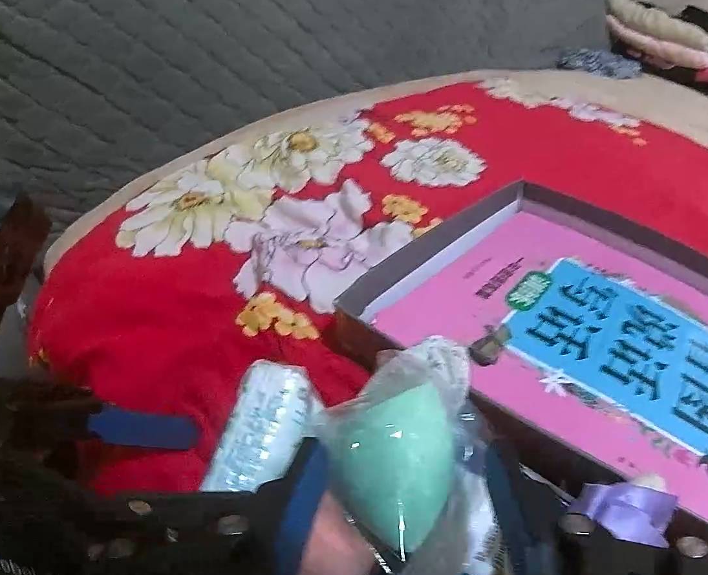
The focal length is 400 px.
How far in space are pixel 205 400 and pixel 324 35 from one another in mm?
647

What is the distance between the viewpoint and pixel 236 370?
0.690 ft

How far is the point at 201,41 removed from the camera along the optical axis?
0.49 metres

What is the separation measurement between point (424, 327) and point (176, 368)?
0.507 ft

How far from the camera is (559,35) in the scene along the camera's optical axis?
1.02 meters

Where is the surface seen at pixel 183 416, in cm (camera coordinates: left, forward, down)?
(9.2, 19.0, 6.4)

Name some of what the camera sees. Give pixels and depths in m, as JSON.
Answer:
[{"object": "grey quilted headboard", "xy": [222, 30], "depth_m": 0.500}]

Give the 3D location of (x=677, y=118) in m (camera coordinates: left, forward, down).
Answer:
(-0.721, 0.644, -0.436)

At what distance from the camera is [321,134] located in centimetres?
45.7

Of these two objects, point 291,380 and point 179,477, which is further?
point 179,477

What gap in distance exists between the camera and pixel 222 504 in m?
0.11

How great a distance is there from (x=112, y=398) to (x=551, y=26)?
4.642 ft

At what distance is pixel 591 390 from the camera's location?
179mm

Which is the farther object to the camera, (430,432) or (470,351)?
(470,351)

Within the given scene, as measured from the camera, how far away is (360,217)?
33.3 cm

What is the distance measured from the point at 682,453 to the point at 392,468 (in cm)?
15.9

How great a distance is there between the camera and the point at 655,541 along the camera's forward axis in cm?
7.9

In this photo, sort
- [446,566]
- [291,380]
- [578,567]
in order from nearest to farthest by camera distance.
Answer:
[578,567]
[446,566]
[291,380]
